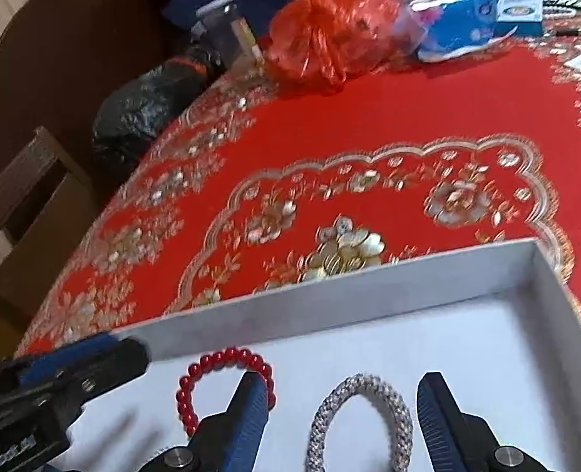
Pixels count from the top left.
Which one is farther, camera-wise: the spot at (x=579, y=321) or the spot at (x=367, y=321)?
the spot at (x=367, y=321)
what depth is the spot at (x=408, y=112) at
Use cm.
About 36.1 cm.
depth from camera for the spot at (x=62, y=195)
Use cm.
79.9 cm.
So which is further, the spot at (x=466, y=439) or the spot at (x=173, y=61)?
My answer is the spot at (x=173, y=61).
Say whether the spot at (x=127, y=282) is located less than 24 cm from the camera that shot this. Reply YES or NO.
NO
